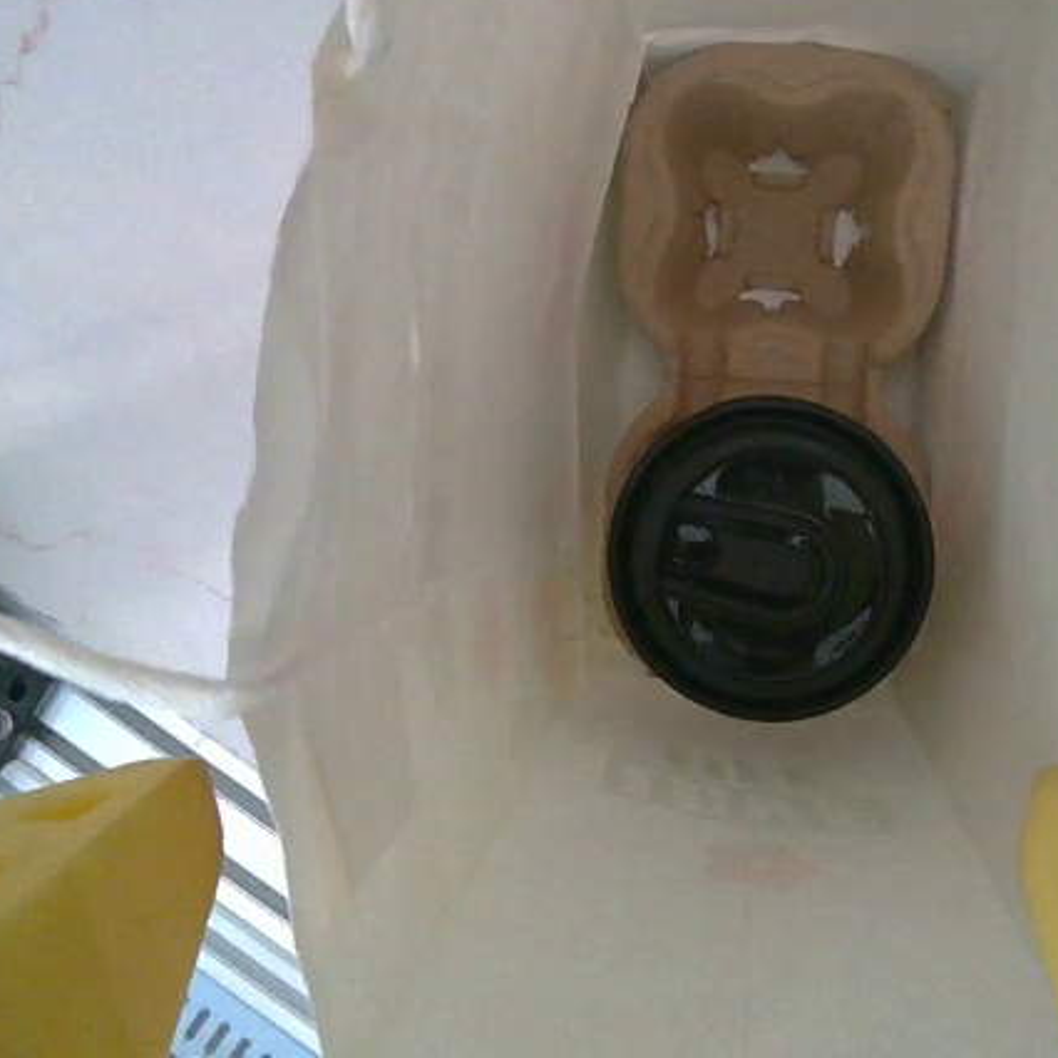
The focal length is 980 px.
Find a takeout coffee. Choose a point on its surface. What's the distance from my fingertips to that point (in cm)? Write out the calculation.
Where the fingertips would meet: at (622, 810), depth ≈ 9.4 cm
Takeout coffee: at (771, 557), depth ≈ 25.6 cm
Ahead = object depth - fingertip depth = 25.6 - 9.4 = 16.2 cm
Right of the fingertips ≈ 4.1 cm
Down from the fingertips ≈ -0.9 cm
Total distance = √(ahead² + right² + down²) = √(16.2² + 4.1² + (-0.9)²) = 16.7 cm
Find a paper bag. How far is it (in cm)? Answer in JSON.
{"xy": [440, 361], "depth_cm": 17.4}
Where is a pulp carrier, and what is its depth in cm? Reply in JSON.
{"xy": [786, 189], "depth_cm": 35.4}
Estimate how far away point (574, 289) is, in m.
0.306
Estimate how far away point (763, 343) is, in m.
0.322
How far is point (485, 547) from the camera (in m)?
0.217
